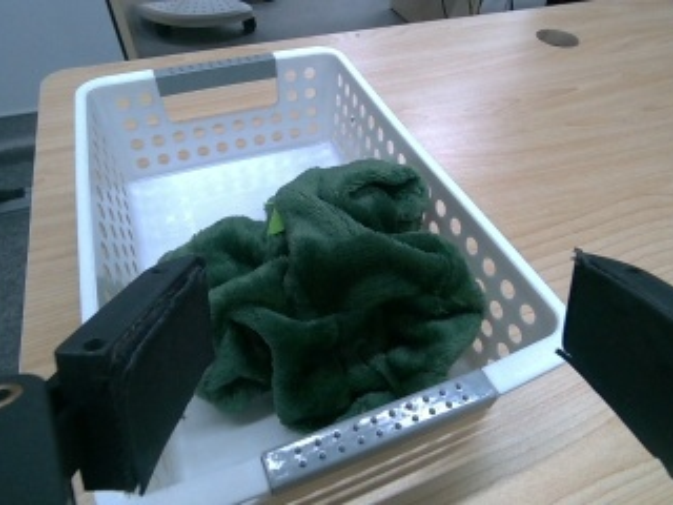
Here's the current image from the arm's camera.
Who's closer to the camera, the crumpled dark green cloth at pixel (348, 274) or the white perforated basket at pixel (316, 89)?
the crumpled dark green cloth

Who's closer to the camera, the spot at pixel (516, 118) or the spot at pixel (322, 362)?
the spot at pixel (322, 362)

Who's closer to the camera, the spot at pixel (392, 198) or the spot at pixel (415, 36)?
the spot at pixel (392, 198)

